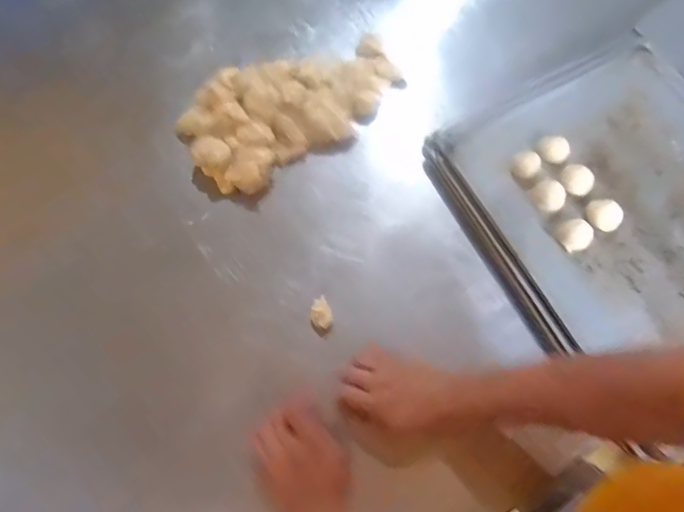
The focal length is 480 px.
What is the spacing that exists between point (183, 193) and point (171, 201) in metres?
0.021

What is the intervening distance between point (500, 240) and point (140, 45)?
0.622m

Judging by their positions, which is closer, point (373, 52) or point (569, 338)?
point (569, 338)

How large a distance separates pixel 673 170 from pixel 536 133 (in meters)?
0.181

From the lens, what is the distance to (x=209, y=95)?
662 mm

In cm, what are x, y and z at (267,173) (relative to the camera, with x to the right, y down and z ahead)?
(-10.1, -11.3, 65.0)

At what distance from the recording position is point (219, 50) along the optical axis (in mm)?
758

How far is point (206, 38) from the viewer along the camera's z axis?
30.20 inches

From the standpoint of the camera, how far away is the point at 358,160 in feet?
2.251

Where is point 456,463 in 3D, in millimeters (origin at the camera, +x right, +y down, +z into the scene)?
(153, 277, 637)

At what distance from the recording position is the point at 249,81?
2.175ft

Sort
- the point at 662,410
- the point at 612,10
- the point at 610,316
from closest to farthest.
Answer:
the point at 662,410, the point at 610,316, the point at 612,10

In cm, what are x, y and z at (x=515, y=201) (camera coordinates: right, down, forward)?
(21.6, -6.8, 59.7)

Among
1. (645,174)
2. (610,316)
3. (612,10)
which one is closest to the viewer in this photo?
(610,316)

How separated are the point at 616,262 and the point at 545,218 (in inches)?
3.89

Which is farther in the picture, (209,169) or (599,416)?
(209,169)

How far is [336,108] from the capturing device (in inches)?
27.30

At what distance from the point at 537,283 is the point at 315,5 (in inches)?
21.83

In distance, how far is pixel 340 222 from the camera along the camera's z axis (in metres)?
0.675

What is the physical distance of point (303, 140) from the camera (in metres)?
0.678

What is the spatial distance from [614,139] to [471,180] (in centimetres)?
21.1

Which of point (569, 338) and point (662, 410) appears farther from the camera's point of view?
point (569, 338)

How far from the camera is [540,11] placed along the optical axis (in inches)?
29.15
